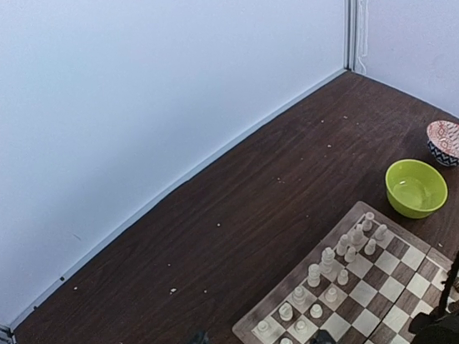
Suppose you drive the end effector forward by 4.1 inches. Would you still come up short of the square wooden chessboard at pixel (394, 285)? Answer: yes
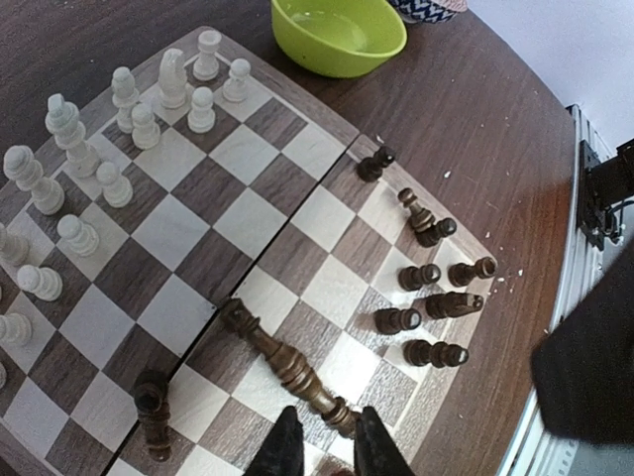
Suppose you drive the end effector forward by 5 inches. Would you still come up short of the lime-green bowl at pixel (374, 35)? Answer: yes
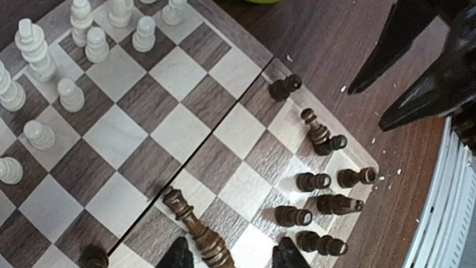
Suppose you drive the end effector forward by 10 inches. Would you still come up short of the dark pawn at pixel (282, 88)? Answer: no
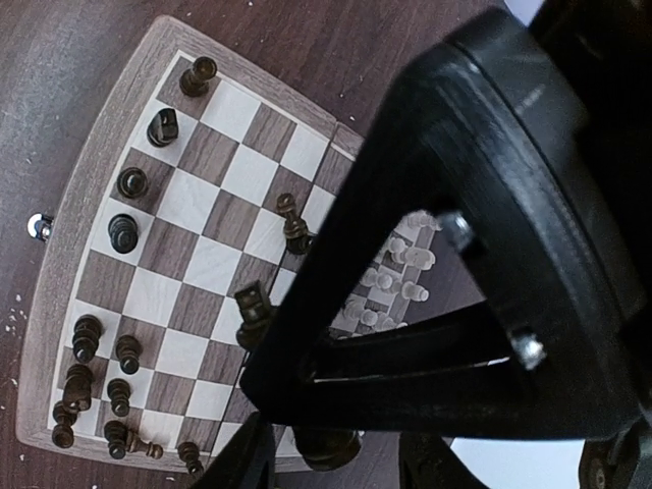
Suppose you drive the end effector forward by 7.7 inches. Would you still come up short of the dark pawn at pixel (194, 82)? Answer: no
